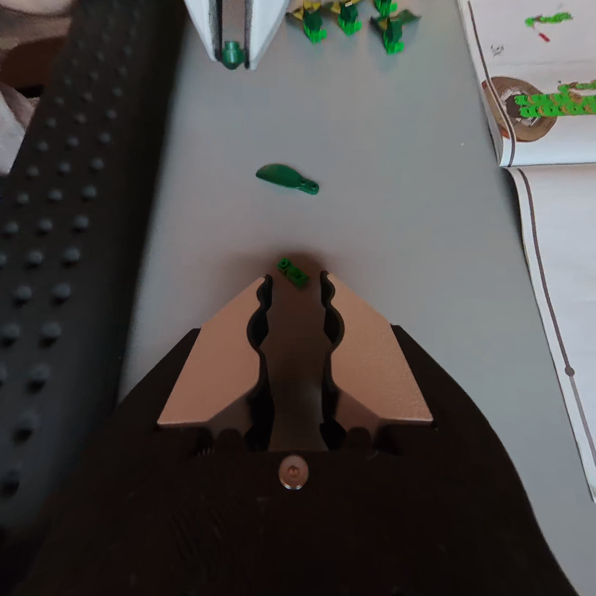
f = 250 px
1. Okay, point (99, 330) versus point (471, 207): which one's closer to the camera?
Point (99, 330).
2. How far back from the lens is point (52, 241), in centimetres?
14.8 cm.
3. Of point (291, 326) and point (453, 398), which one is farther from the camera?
Point (291, 326).
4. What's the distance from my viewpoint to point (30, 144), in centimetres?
17.3 cm.
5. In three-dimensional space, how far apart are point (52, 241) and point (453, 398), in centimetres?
21.2 cm.
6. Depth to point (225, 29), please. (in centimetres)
23.0 cm.
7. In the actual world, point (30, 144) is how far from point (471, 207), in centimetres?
30.4 cm.
